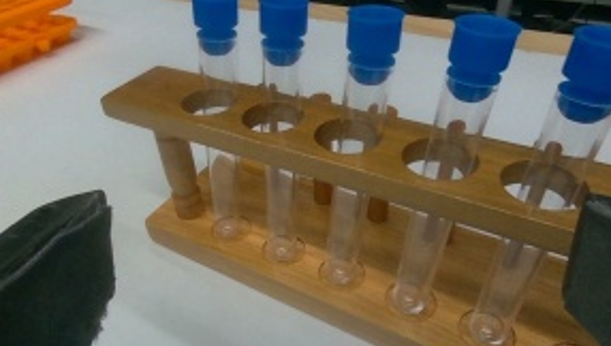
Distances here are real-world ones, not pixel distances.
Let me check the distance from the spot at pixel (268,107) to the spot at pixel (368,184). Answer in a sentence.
The straight-line distance between the spot at pixel (268,107) and the spot at pixel (368,184) is 1.8 inches.

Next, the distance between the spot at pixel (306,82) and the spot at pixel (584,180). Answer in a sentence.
The real-world distance between the spot at pixel (306,82) and the spot at pixel (584,180) is approximately 10.4 inches.

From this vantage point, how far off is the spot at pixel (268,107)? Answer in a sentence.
The camera's distance to the spot at pixel (268,107) comes out to 6.4 inches.

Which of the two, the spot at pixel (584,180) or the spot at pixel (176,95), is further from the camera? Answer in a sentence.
Looking at the spot at pixel (584,180) and the spot at pixel (176,95), the one further back is the spot at pixel (176,95).

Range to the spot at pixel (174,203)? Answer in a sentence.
Looking through the camera, the spot at pixel (174,203) is about 9.0 inches away.

